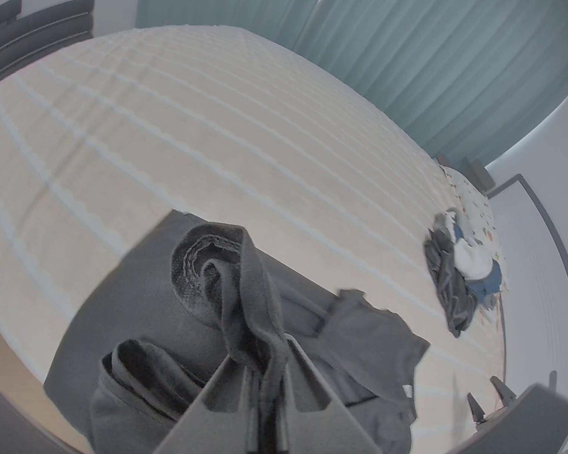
(1) depth of the point at (311, 122)
In m, please. Leave out the unit.
Solution: 0.443
(2) How far away does the point at (260, 202) sit from the point where this was shot (m)? Leave out the unit.
Solution: 0.254
(3) how far away is the point at (99, 200) from the camera in this shot
In m, please. Leave out the unit.
Solution: 0.156
(4) what is distance of the point at (295, 155) to the camera
In m, please. Leave out the unit.
Solution: 0.341
(5) What is the true 3D distance from the point at (295, 155) to the point at (226, 96) (m)? Leave out the unit.
Solution: 0.195
(6) For my depth test, please say which of the point at (382, 130) and the point at (226, 96) is the farther object.
Solution: point at (382, 130)
(7) Distance of the point at (345, 330) from the lens (m)? Leave out the unit.
Solution: 0.209
